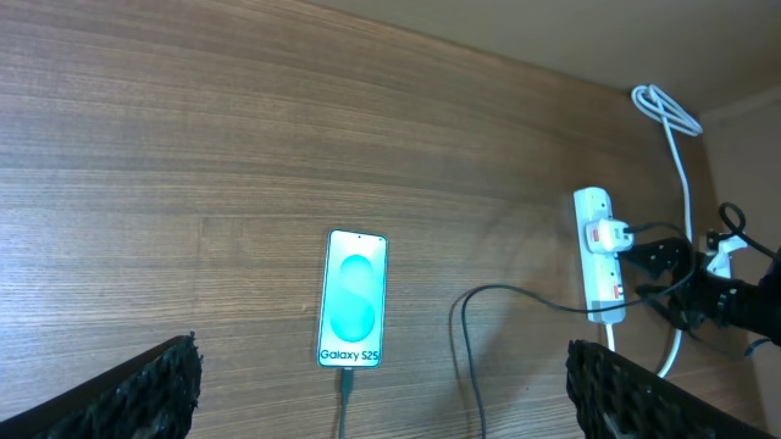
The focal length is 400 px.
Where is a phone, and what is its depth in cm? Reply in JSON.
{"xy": [356, 255], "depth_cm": 44.8}
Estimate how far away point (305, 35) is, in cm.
48.9
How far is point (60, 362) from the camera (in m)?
0.326
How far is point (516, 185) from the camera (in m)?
0.583
